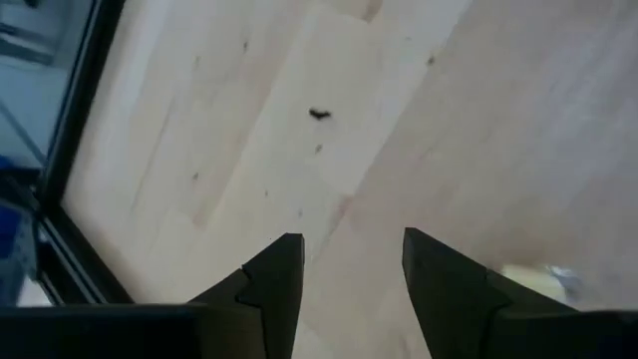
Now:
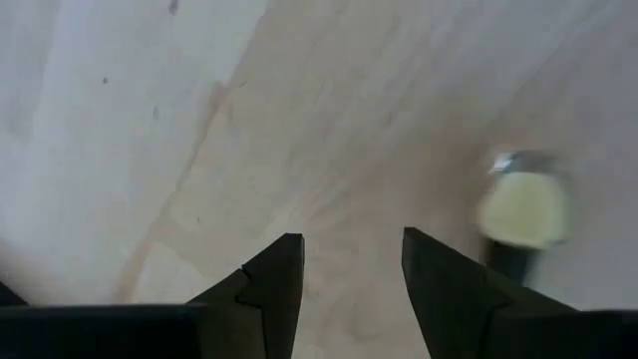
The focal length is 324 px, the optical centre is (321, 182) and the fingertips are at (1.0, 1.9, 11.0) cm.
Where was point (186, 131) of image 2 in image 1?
[319, 226]
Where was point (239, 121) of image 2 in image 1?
[358, 221]
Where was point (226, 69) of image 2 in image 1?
[352, 186]
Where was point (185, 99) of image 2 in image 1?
[321, 205]
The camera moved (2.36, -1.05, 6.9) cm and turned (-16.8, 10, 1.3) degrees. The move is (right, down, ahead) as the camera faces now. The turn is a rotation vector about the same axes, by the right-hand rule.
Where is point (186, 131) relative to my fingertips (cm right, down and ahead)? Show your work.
Same point in image 1: (319, 226)
Lens distortion: small
Corrected for the turn = (319, 226) rotated by (16.8, -10, -1.3) degrees = (261, 131)
Parallax in x = 261 - 186 = 75 px
Pixels from centre = 261 - 321 = -60 px
Depth = (focal length · move right - pixels from centre · move ahead) / parallax = (324 · 2.36 - (-60) · 6.9) / 75 = (764.64 - (-414)) / 75 = 1178.64 / 75 = 15.7 cm
Right of the camera = (x - centre x) · depth / focal length = (186 - 321) · 15.7 / 324 = -6.5 cm
Down from the camera = (y - centre y) · depth / focal length = (131 - 182) · 15.7 / 324 = -2.5 cm
From the fingertips = (right, down, depth) - fingertips = (-6.5, -2.5, 15.7) - (1.0, 1.9, 11.0) = (-7.5, -4.4, 4.7) cm
If I closed now, would that point be between the fingertips? no
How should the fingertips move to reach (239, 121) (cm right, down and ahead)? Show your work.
Same point in image 1: (358, 221)
Lens distortion: small
Corrected for the turn = (358, 221) rotated by (16.8, -10, -1.3) degrees = (301, 125)
Parallax in x = 301 - 239 = 62 px
Pixels from centre = 301 - 321 = -20 px
Depth = (focal length · move right - pixels from centre · move ahead) / parallax = (324 · 2.36 - (-20) · 6.9) / 62 = (764.64 - (-138)) / 62 = 902.64 / 62 = 14.6 cm
Right of the camera = (x - centre x) · depth / focal length = (239 - 321) · 14.6 / 324 = -3.7 cm
Down from the camera = (y - centre y) · depth / focal length = (121 - 182) · 14.6 / 324 = -2.7 cm
From the fingertips = (right, down, depth) - fingertips = (-3.7, -2.7, 14.6) - (1.0, 1.9, 11.0) = (-4.7, -4.6, 3.6) cm
If I closed now, would that point be between the fingertips? no
